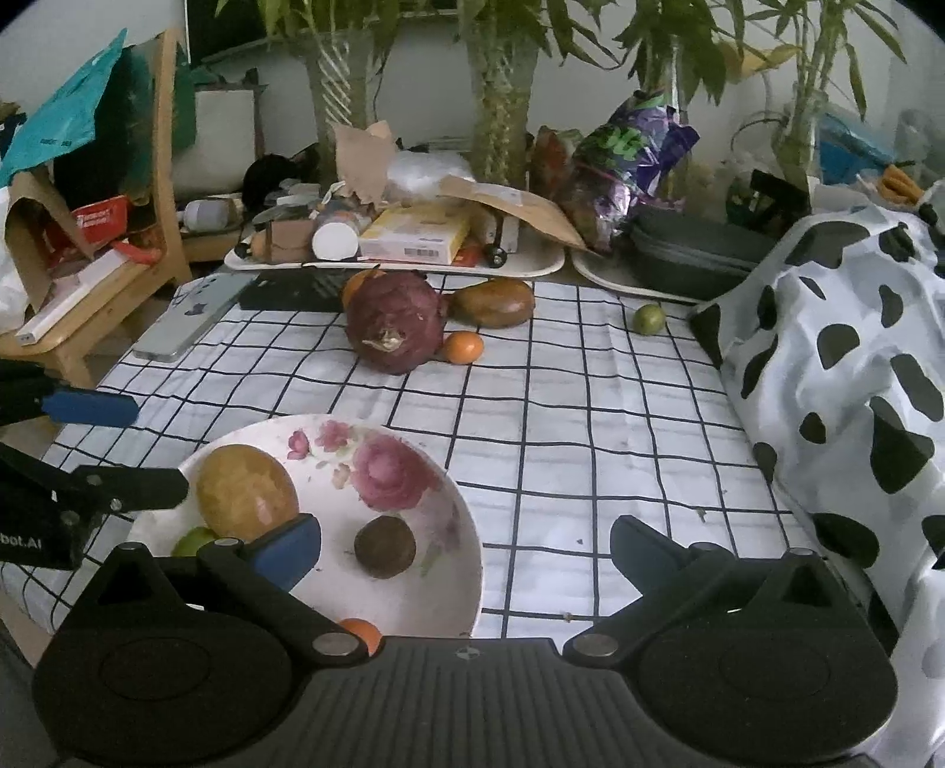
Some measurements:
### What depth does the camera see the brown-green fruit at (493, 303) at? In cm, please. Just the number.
37.3

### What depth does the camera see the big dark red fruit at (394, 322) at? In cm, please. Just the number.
30.5

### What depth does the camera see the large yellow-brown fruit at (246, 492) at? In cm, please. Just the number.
20.0

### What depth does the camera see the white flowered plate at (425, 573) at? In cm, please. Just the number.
21.7

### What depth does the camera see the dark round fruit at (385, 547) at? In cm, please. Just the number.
20.8

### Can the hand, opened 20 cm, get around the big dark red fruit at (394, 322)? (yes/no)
Yes.

